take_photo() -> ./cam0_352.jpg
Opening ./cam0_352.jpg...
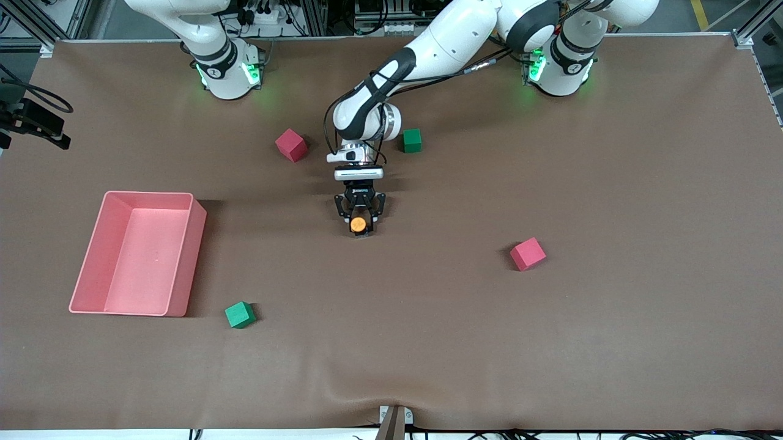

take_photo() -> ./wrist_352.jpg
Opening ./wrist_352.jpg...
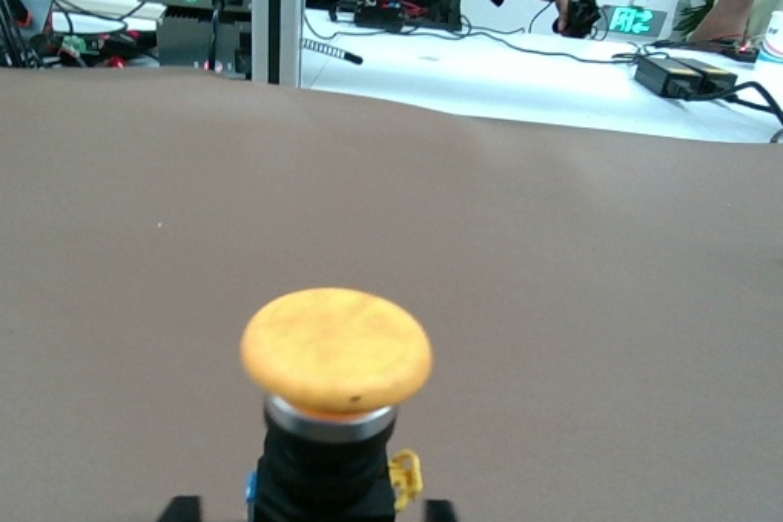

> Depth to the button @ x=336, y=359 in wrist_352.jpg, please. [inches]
Close to 4 inches.
